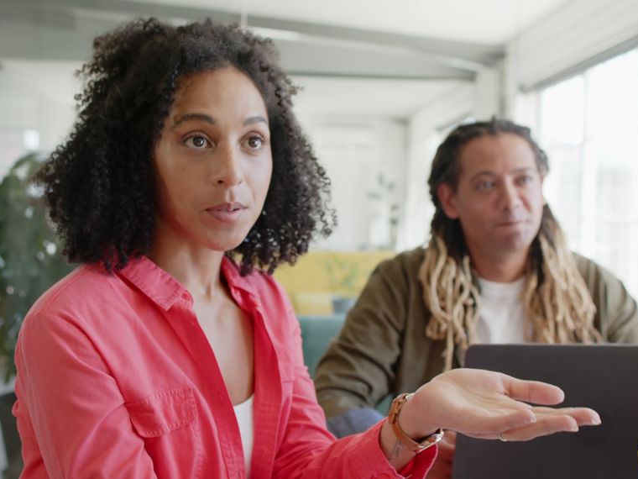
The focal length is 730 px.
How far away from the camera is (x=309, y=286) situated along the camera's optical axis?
3.40 meters

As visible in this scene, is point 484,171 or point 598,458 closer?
point 598,458

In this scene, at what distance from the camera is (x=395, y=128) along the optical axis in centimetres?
361

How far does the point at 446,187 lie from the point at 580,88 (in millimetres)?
2562

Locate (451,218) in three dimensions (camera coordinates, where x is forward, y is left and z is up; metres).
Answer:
(1.88, -0.34, 0.05)

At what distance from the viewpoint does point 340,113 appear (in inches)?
140

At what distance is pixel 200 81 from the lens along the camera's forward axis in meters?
1.05

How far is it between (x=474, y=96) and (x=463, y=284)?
229 cm

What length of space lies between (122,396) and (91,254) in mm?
224

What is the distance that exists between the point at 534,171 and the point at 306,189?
73 centimetres

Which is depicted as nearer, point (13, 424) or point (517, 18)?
point (13, 424)

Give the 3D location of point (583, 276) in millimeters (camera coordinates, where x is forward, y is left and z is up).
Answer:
(1813, -656, -90)

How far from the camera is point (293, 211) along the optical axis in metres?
1.30

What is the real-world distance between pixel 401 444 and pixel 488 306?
0.84 meters

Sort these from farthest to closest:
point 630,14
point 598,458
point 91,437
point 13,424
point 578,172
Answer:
point 578,172 > point 630,14 > point 13,424 > point 598,458 > point 91,437

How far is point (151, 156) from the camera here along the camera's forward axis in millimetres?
1077

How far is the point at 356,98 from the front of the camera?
11.8 feet

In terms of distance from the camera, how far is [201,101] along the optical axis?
1039 mm

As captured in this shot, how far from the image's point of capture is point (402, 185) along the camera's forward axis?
366 centimetres

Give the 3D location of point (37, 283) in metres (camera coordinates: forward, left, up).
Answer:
(3.23, 1.24, -0.19)

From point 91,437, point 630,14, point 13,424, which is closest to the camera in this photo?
point 91,437

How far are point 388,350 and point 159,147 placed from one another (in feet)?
2.80

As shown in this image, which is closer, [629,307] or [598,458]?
[598,458]
